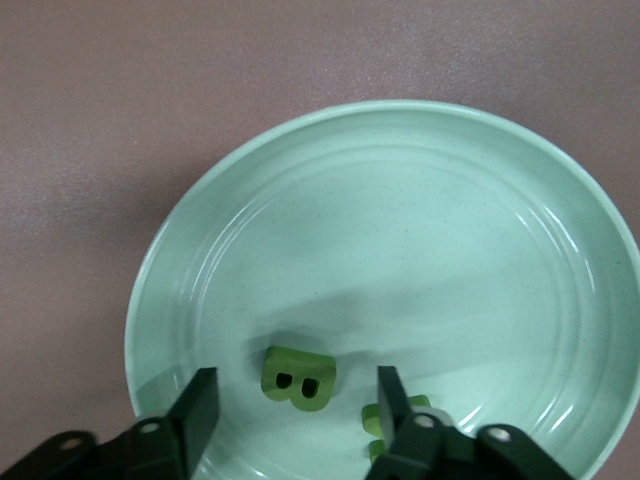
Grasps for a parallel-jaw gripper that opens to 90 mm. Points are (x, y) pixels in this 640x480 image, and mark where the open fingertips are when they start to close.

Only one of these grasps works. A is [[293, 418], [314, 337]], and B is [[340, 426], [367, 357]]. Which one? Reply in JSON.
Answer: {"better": "A", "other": "misses"}

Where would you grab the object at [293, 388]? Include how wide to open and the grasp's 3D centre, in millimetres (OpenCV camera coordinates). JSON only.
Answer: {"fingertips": [[286, 421], [309, 330]], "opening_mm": 46, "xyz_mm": [-11, 59, 169]}

